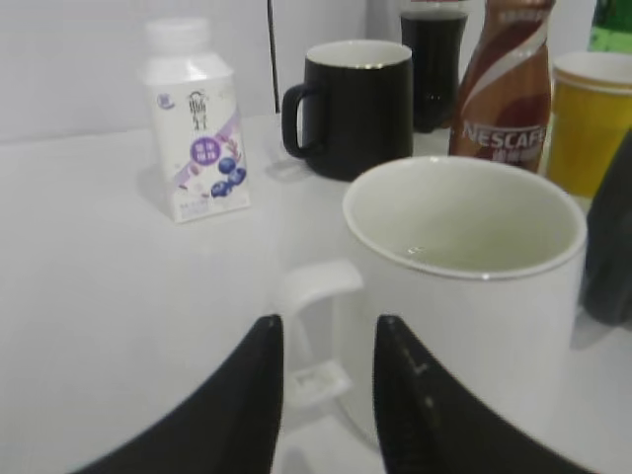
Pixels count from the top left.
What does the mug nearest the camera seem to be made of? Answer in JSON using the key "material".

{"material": "ceramic"}

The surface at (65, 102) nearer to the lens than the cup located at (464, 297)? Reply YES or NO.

NO

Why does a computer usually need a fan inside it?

The fan moves air over the hot parts so they don't overheat.

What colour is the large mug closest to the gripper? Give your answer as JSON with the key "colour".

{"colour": "white"}

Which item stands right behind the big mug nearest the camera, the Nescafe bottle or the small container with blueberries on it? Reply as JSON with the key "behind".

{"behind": "Nescafe bottle"}

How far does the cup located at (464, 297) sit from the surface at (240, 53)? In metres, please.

0.408 m

